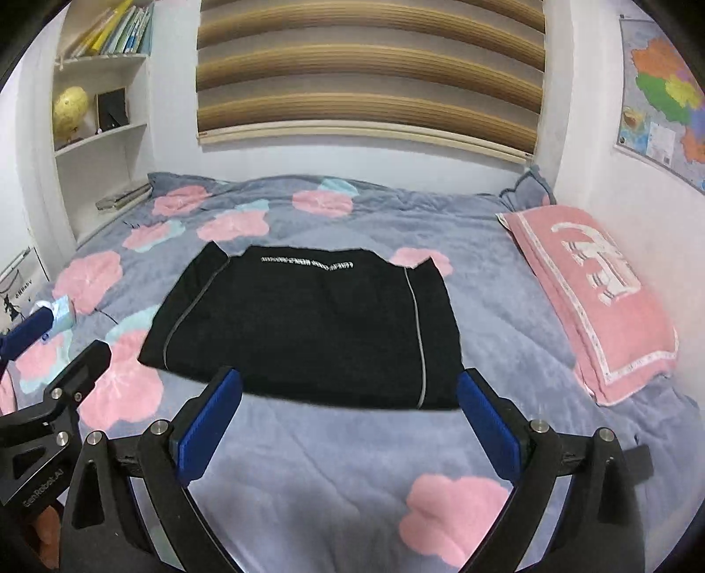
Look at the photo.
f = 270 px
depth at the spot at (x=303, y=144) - 924 mm.
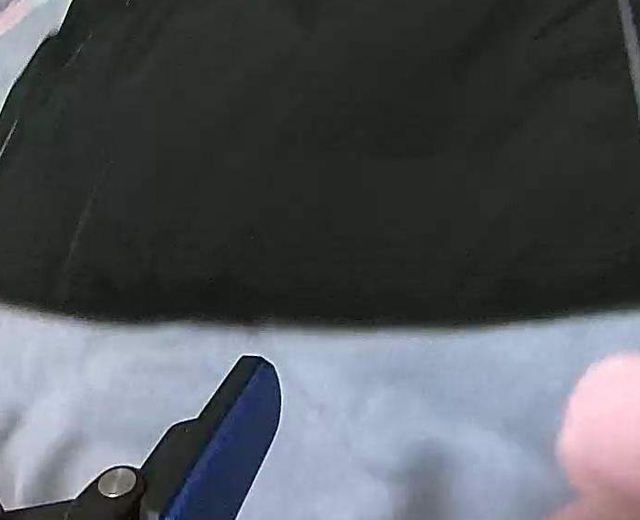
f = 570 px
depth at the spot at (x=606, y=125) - 208 mm.
